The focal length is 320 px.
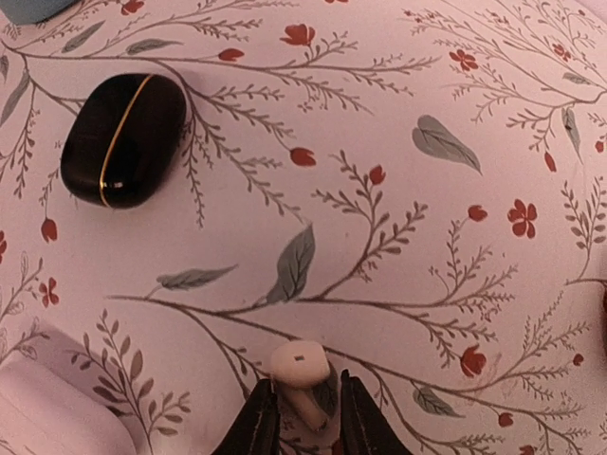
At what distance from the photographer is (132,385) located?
9.4 cm

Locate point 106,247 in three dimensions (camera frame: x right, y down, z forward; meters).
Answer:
(-0.075, 0.008, 0.106)

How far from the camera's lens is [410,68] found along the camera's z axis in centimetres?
12.7

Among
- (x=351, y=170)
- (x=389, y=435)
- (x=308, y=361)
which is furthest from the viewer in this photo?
(x=351, y=170)

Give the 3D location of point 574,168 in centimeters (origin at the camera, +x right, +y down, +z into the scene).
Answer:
(13.1, -2.8, 11.8)

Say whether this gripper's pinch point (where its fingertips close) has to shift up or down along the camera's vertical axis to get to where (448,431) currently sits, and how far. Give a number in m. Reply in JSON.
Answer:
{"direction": "down", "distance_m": 0.021}

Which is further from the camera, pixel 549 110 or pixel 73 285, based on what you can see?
pixel 549 110

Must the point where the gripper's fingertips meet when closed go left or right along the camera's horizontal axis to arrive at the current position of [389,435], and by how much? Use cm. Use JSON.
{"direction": "right", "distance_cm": 1.8}

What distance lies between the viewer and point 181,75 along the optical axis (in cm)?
12.5

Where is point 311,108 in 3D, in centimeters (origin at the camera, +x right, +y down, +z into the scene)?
(0.3, -4.6, 12.1)

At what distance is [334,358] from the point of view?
99 millimetres

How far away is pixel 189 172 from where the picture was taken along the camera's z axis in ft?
0.372

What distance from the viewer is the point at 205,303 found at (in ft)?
0.336

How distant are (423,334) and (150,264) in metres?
0.098

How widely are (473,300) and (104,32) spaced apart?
22.1cm

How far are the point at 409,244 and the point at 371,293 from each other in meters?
0.022

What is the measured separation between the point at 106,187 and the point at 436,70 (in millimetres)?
142

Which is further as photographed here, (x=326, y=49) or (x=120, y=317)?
(x=326, y=49)

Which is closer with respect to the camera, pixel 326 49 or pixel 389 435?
pixel 389 435

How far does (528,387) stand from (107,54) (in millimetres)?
246

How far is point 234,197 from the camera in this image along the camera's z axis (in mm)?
111

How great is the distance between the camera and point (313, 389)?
0.312 feet

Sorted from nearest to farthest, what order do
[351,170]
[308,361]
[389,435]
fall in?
[389,435]
[308,361]
[351,170]

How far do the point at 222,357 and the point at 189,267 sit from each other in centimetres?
3.2

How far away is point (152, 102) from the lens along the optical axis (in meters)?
0.097

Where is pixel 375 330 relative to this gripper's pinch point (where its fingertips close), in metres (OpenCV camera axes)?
(0.022, -0.018, 0.008)

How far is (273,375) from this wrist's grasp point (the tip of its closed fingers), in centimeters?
1.2
